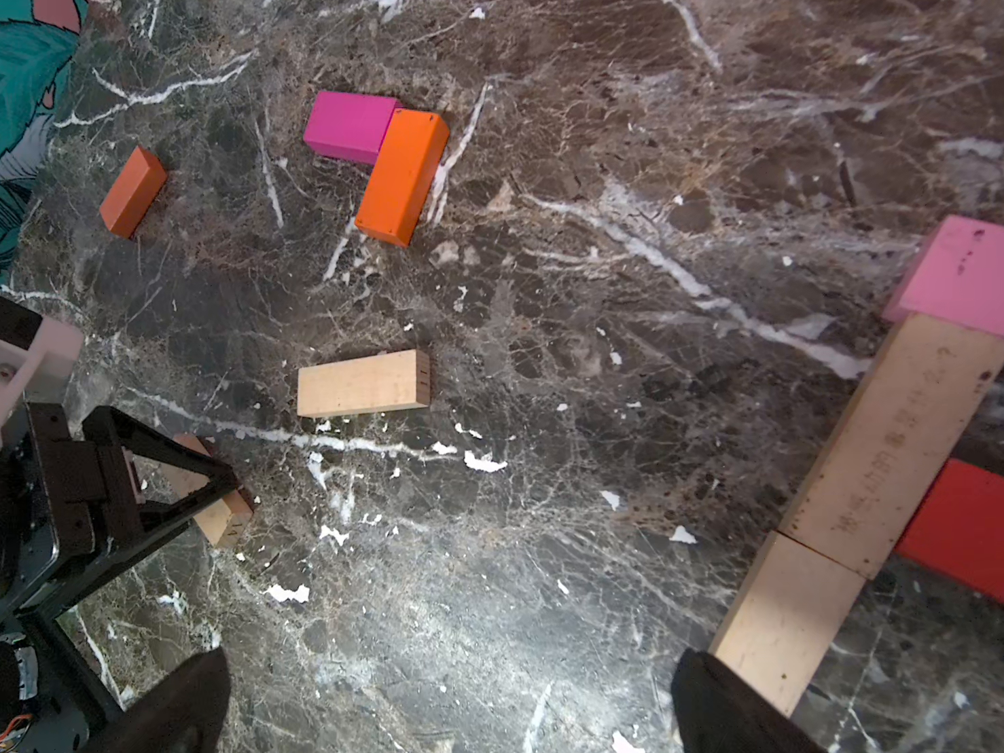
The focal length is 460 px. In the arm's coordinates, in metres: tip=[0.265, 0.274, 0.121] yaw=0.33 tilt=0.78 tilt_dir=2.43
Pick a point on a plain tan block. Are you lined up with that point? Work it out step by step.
Plain tan block: at (787, 616)
Where the gripper would land if lowered straight down: (565, 590)
Offset right in the image ~ 0.073 m
Offset up in the image ~ 0.000 m
Image right, in the arm's axes = (cos(yaw), sin(yaw)) = (cos(0.33), sin(0.33)) = (0.946, 0.324)
Image up, in the arm's axes = (-sin(yaw), cos(yaw)) = (-0.324, 0.946)
Move = offset right * image right + offset up * image up = 0.073 * (0.946, 0.324) + 0.000 * (-0.324, 0.946) = (0.069, 0.024) m
Goal = tip + move = (0.265, 0.274) + (0.069, 0.024) = (0.334, 0.298) m
Distance to move = sqrt(0.069**2 + 0.024**2) = 0.073 m
Lined up (within 0.02 m)? 0.073 >= 0.02, so no
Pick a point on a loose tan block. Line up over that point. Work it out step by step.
Loose tan block: at (363, 384)
Where the gripper would land if lowered straight down: (565, 590)
Offset right in the image ~ -0.094 m
Offset up in the image ~ 0.088 m
Image right, in the arm's axes = (cos(yaw), sin(yaw)) = (cos(0.33), sin(0.33)) = (0.946, 0.324)
Image up, in the arm's axes = (-sin(yaw), cos(yaw)) = (-0.324, 0.946)
Move = offset right * image right + offset up * image up = -0.094 * (0.946, 0.324) + 0.088 * (-0.324, 0.946) = (-0.117, 0.053) m
Goal = tip + move = (0.265, 0.274) + (-0.117, 0.053) = (0.148, 0.327) m
Distance to move = sqrt((-0.117)**2 + 0.053**2) = 0.128 m
Already lined up (within 0.02 m)? 0.128 >= 0.02, so no
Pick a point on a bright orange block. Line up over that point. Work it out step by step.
Bright orange block: at (403, 174)
Where the gripper would land if lowered straight down: (565, 590)
Offset right in the image ~ -0.070 m
Offset up in the image ~ 0.188 m
Image right, in the arm's axes = (cos(yaw), sin(yaw)) = (cos(0.33), sin(0.33)) = (0.946, 0.324)
Image up, in the arm's axes = (-sin(yaw), cos(yaw)) = (-0.324, 0.946)
Move = offset right * image right + offset up * image up = -0.070 * (0.946, 0.324) + 0.188 * (-0.324, 0.946) = (-0.127, 0.155) m
Goal = tip + move = (0.265, 0.274) + (-0.127, 0.155) = (0.138, 0.429) m
Distance to move = sqrt((-0.127)**2 + 0.155**2) = 0.200 m
Already lined up (within 0.02 m)? 0.200 >= 0.02, so no
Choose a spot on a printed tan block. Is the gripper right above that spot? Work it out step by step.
Printed tan block: at (895, 447)
Where the gripper would land if lowered straight down: (565, 590)
Offset right in the image ~ 0.106 m
Offset up in the image ~ 0.049 m
Image right, in the arm's axes = (cos(yaw), sin(yaw)) = (cos(0.33), sin(0.33)) = (0.946, 0.324)
Image up, in the arm's axes = (-sin(yaw), cos(yaw)) = (-0.324, 0.946)
Move = offset right * image right + offset up * image up = 0.106 * (0.946, 0.324) + 0.049 * (-0.324, 0.946) = (0.084, 0.081) m
Goal = tip + move = (0.265, 0.274) + (0.084, 0.081) = (0.349, 0.355) m
Distance to move = sqrt(0.084**2 + 0.081**2) = 0.117 m
Lined up (within 0.02 m)? 0.117 >= 0.02, so no
